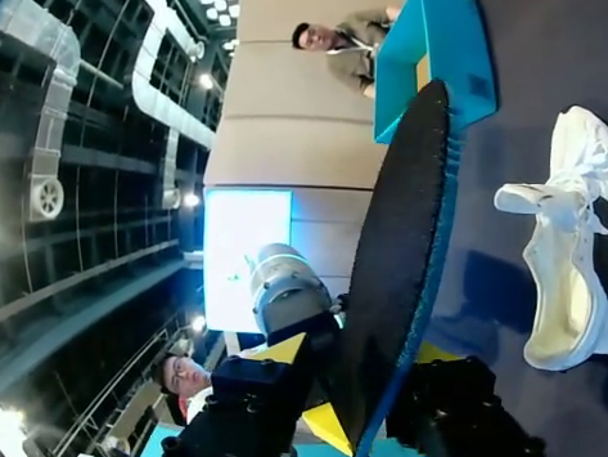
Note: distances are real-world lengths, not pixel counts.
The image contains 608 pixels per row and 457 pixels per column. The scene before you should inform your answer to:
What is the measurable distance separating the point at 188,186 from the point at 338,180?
6160mm

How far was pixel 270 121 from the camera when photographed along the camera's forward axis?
2.151 m

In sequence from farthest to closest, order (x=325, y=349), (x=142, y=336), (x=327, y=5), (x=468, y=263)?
(x=142, y=336) → (x=327, y=5) → (x=468, y=263) → (x=325, y=349)

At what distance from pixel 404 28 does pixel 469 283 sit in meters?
0.631

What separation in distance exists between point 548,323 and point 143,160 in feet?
21.895

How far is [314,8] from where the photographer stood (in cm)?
174.6

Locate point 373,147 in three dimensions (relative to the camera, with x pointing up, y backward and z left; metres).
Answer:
(0.669, -2.094, -0.551)

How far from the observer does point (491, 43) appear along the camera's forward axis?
1.091ft

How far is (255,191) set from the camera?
6.250ft

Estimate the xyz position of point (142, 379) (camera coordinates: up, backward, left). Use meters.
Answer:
(-3.555, -5.061, 4.214)

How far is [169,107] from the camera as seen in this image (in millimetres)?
5305

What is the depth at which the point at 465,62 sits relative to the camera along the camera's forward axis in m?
0.349

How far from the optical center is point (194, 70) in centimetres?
573.2

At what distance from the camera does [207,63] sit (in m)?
5.717

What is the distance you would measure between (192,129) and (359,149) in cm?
575.3

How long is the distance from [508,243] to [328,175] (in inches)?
68.79

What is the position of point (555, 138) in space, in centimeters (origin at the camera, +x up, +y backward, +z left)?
(10.8, -19.2, -27.5)

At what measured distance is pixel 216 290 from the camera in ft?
6.169

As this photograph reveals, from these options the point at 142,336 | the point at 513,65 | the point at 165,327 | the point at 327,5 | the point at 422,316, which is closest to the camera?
the point at 422,316

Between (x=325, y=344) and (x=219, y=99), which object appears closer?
(x=325, y=344)

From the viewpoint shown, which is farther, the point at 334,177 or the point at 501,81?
the point at 334,177

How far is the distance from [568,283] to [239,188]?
1952mm

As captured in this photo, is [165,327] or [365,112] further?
[165,327]
